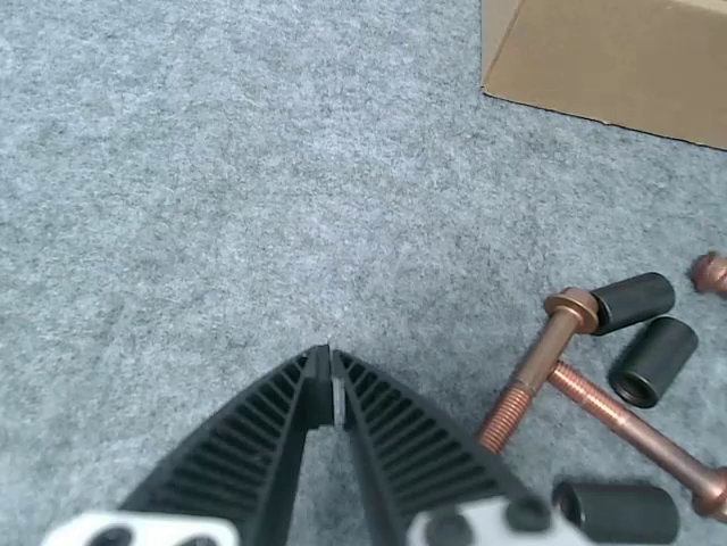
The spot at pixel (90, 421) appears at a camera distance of 16.1 cm.
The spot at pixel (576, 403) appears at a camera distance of 19.0 cm.
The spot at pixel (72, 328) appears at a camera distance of 17.3 cm.
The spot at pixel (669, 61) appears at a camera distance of 22.5 cm.
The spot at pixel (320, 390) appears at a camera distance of 12.0 cm.
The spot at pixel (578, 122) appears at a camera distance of 26.1 cm.
